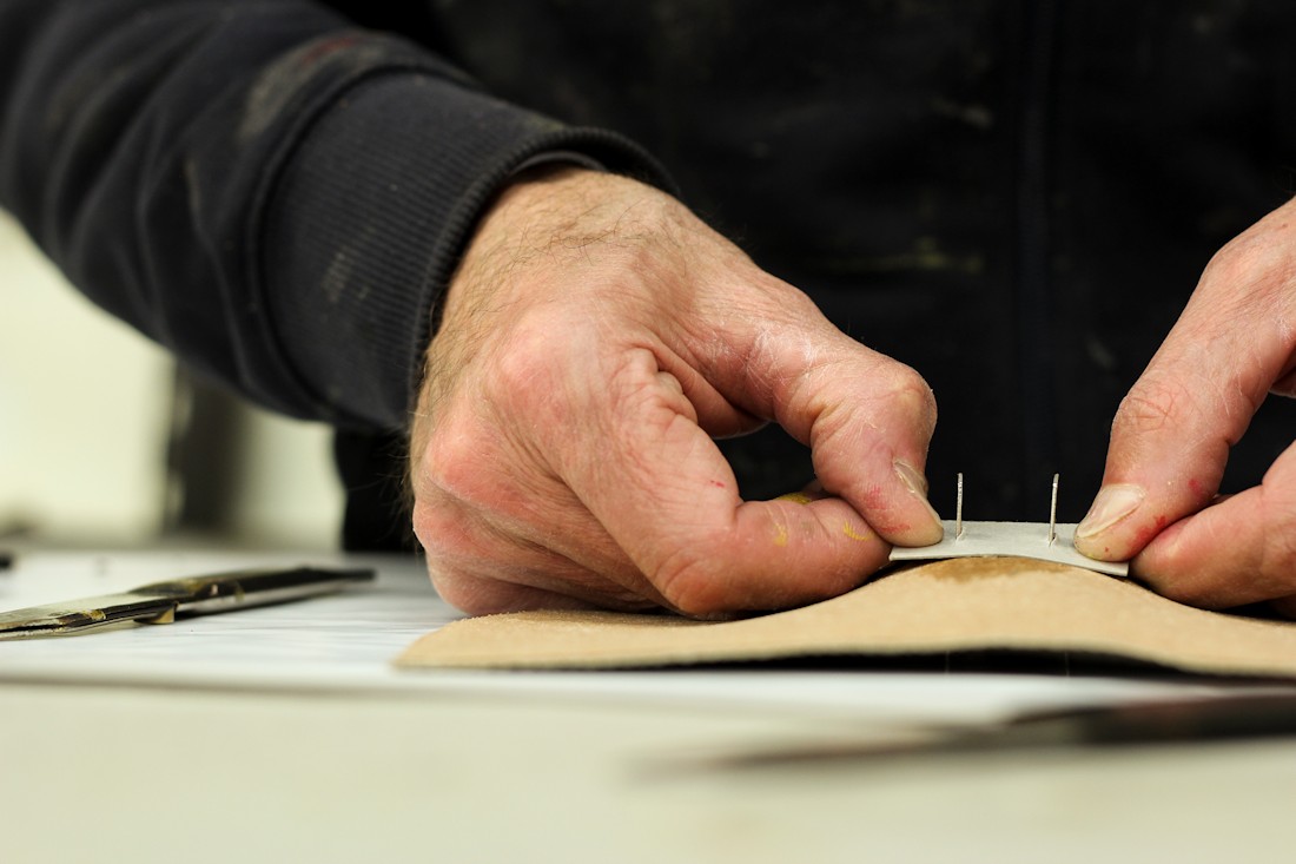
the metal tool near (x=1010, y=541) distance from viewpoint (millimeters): 382
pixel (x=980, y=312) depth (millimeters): 565
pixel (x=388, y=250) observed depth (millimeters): 491
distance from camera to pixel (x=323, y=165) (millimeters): 521
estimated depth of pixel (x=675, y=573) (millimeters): 367
